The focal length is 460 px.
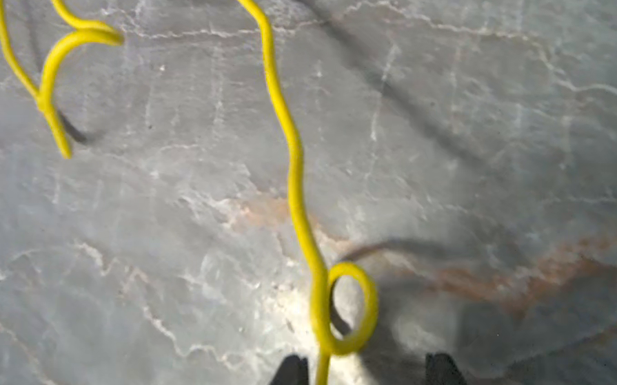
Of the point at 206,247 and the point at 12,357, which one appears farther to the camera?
the point at 12,357

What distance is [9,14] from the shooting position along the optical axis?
165mm

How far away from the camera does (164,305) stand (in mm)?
142

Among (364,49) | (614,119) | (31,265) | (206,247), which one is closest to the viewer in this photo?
(614,119)

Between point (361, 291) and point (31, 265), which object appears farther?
point (31, 265)

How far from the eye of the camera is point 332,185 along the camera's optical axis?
115 mm

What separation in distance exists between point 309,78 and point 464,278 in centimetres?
5.8

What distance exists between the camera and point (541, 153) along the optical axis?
0.303 ft

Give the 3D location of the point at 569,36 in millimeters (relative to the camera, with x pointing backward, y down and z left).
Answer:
(-87, -30, -54)

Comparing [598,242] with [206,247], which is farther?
[206,247]

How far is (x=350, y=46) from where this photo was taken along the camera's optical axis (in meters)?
0.109

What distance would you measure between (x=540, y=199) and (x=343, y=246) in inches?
1.82

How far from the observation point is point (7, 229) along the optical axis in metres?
0.171

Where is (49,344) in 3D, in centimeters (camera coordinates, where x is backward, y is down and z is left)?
(-16.4, 4.2, 7.9)

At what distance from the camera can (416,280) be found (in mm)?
107

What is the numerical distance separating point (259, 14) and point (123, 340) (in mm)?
96

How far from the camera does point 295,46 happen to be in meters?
0.116

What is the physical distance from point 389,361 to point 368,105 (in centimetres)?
5.6

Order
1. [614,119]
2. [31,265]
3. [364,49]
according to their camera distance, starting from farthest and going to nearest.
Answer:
[31,265] > [364,49] > [614,119]

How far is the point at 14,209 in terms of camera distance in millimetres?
169

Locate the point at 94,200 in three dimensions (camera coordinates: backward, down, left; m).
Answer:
(-0.152, 0.001, 0.063)

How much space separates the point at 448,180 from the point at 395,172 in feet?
0.041

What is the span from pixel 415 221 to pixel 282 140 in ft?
0.128
